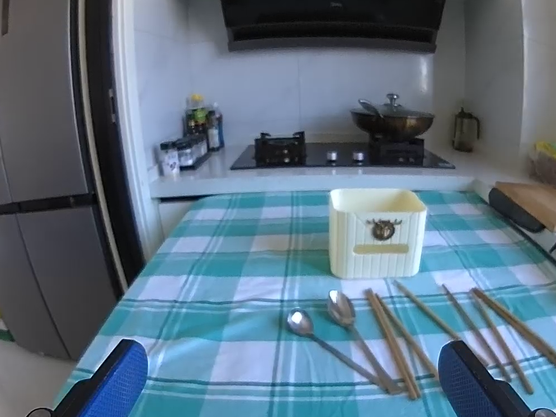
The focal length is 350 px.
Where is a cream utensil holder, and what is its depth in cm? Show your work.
Location: (377, 229)
Edges: (329, 233), (423, 233)
Apparent size = 423 - 329 = 94 px
Real size ~ 16.0 cm
Distance from the camera = focal length * real size / apparent size = 350 * 16.0 / 94 = 59.6 cm
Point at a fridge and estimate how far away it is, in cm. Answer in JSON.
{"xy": [22, 165], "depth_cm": 92.3}
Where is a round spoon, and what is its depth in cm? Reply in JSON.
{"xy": [339, 307], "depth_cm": 49.6}
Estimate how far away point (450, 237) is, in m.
0.730
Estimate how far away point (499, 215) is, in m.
0.829
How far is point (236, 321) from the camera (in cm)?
50.1
